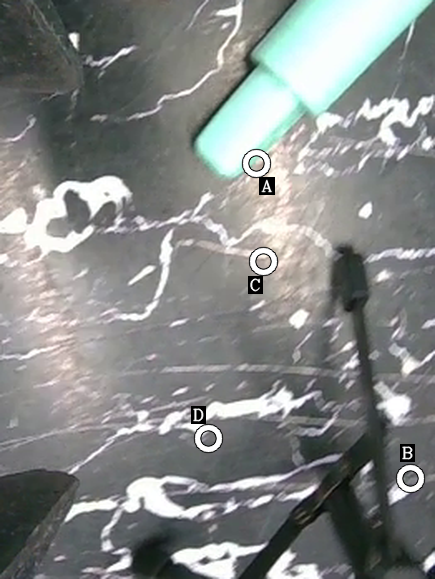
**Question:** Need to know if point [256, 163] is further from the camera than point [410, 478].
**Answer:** No

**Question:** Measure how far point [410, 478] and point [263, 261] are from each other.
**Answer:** The distance is about 11.5 cm.

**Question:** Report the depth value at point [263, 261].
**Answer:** Estimated at 25.8 cm.

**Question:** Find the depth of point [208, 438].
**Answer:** About 27.7 cm.

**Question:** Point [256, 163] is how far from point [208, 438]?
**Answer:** The distance is about 11.6 cm.

